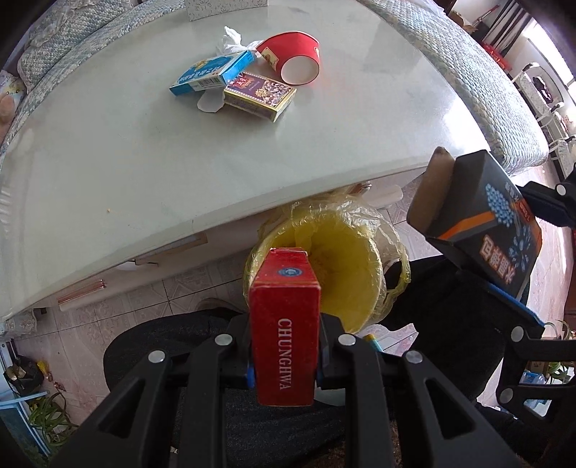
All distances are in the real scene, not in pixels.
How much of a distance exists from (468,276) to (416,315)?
1.301ft

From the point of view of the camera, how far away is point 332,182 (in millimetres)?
237

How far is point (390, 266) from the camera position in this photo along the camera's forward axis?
48.6cm

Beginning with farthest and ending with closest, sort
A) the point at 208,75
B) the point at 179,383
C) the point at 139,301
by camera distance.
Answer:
1. the point at 139,301
2. the point at 208,75
3. the point at 179,383

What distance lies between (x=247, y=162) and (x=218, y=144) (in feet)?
0.148

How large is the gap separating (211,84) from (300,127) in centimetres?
12.2

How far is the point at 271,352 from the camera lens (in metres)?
0.072

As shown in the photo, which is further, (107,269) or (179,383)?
(107,269)

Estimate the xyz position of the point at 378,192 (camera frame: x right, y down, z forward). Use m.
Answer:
(0.275, -0.149, 0.597)

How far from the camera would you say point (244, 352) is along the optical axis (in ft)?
0.249

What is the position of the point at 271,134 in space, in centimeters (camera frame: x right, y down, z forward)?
(-1.6, -12.9, 24.0)

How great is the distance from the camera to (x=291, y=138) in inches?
9.46

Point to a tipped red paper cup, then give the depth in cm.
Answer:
(293, 55), 19.5 cm

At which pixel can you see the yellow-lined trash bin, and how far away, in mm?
[341, 252], 471 mm

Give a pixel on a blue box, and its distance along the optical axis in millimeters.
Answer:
(212, 72), 184 millimeters

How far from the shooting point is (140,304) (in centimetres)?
65.8

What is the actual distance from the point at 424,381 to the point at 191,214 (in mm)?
242

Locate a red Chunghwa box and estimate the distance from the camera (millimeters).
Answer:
(284, 324), 71 millimeters

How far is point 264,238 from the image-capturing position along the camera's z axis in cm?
39.3

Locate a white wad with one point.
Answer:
(232,37)

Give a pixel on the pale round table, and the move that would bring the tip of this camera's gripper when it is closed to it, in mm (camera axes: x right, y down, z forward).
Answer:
(125, 144), offset (-229, -177, 102)

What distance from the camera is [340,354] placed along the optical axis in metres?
0.074

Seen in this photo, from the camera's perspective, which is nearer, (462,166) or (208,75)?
(462,166)
